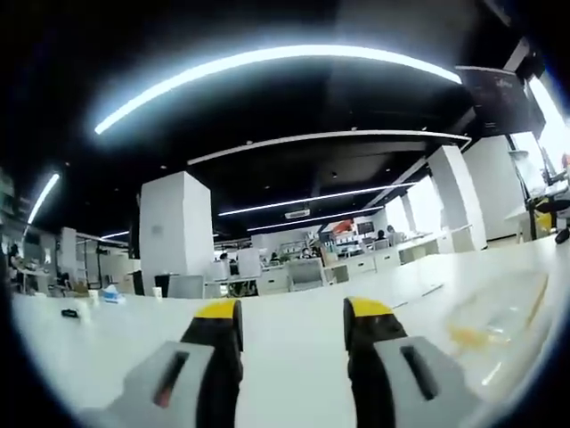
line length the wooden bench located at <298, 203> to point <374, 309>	can't see any wooden bench
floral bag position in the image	can't see any floral bag
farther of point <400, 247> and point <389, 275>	point <400, 247>
